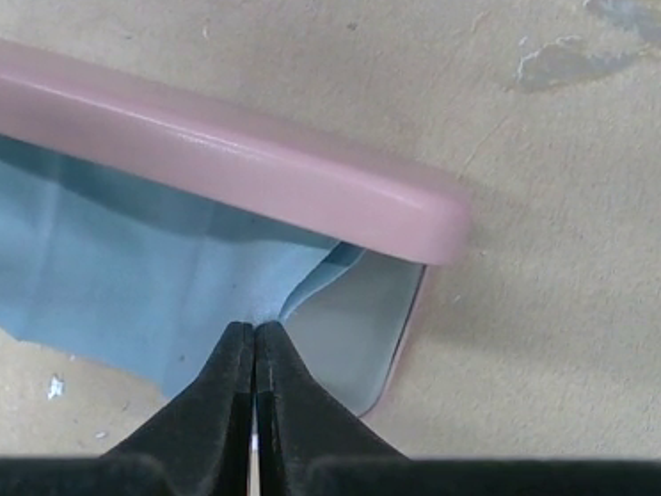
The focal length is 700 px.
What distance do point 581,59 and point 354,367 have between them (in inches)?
4.54

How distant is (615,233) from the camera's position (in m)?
0.22

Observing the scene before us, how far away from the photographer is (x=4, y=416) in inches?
9.31

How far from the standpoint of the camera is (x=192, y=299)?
0.18 m

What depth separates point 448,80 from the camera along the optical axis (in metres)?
0.22

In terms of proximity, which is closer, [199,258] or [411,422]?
[199,258]

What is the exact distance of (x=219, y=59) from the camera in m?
0.22

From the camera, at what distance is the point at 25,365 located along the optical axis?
0.769 ft

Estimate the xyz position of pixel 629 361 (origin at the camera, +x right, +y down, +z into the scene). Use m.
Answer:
(0.090, 0.035, 0.220)

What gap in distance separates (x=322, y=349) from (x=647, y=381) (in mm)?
99

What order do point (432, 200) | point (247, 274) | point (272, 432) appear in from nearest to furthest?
point (272, 432)
point (432, 200)
point (247, 274)

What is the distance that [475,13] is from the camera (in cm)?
21.5

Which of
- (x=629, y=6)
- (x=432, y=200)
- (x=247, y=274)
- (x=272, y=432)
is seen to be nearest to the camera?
(x=272, y=432)

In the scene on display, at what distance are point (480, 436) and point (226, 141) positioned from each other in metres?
0.13

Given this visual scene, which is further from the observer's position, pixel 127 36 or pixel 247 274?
pixel 127 36

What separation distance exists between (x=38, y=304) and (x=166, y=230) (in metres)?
0.04

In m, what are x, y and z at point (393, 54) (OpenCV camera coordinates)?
(0.019, -0.059, 0.218)

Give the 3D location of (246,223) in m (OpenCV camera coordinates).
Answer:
(-0.020, -0.006, 0.165)

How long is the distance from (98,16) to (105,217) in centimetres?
8.7

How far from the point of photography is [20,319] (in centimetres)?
17.7

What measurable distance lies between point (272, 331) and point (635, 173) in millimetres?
134

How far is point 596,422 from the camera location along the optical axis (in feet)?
0.73
